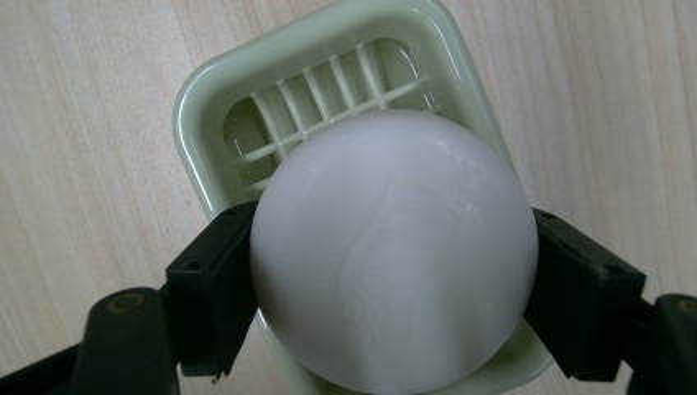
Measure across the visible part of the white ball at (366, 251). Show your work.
Physical size ≈ 6.0 cm
Edge pixels: (252, 251), (536, 251)
Size in the image = 536 − 252 = 284 px
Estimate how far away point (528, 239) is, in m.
0.074
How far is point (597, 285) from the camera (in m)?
0.064
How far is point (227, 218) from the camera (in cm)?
9.3
